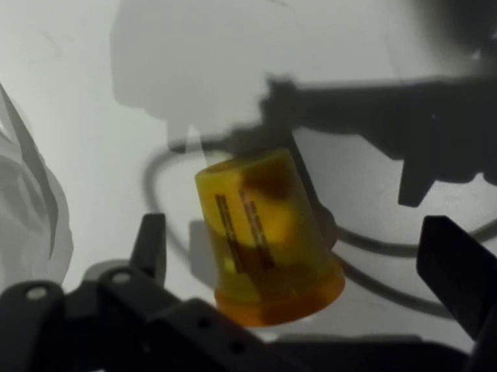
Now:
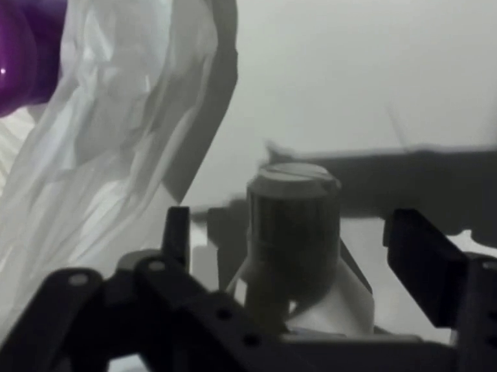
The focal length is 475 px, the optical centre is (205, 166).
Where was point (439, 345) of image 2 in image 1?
on the gripper
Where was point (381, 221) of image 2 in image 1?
hidden
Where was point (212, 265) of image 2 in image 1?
hidden
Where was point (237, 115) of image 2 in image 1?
[75, 271]
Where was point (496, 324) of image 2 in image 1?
on the gripper
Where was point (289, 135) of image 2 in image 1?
hidden
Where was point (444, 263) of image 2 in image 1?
on the gripper
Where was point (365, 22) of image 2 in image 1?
hidden
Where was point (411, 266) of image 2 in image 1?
on the gripper
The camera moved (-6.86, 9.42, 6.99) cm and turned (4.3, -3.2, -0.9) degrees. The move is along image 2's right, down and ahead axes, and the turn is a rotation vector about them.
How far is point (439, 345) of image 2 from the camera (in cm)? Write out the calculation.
In image 1: it moves with the camera, so can't triangulate
Depth by eye ~ 9.5 cm
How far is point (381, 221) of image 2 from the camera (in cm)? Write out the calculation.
In image 1: hidden, so can't triangulate
Depth by eye ~ 17.4 cm
